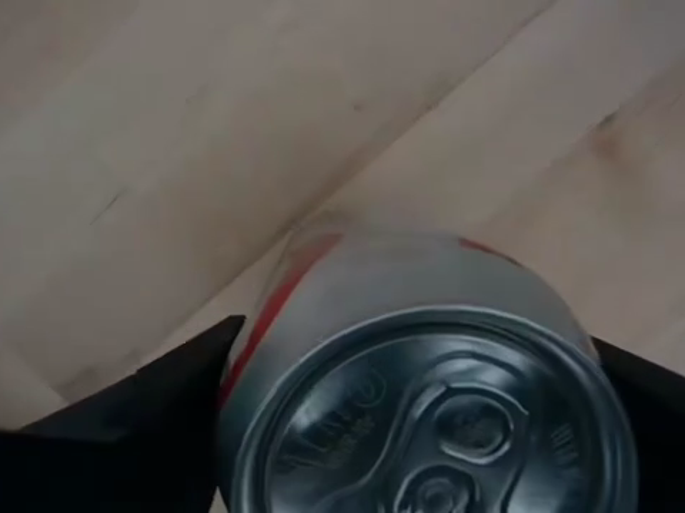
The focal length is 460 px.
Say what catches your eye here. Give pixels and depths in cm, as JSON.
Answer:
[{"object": "red-and-silver beverage can", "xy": [424, 378], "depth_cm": 6.9}]

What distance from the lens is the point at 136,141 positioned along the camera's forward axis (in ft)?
0.558

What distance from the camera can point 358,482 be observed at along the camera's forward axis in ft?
0.235

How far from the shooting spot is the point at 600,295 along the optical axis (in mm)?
199

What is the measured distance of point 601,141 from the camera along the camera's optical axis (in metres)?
0.186

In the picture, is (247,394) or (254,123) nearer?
(247,394)

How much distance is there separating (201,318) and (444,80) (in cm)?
13.3

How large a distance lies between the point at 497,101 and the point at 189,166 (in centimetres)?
12.1

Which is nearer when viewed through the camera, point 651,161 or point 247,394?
point 247,394

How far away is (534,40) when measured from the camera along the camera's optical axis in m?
0.177

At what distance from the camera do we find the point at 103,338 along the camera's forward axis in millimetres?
182

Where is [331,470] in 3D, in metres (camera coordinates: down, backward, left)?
(0.033, -0.071, 0.002)

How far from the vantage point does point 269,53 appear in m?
0.169

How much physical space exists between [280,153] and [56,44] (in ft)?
0.280

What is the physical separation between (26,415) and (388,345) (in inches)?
7.30

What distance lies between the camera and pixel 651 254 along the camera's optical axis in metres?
0.198

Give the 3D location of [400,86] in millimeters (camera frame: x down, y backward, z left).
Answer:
(-65, -175, -22)
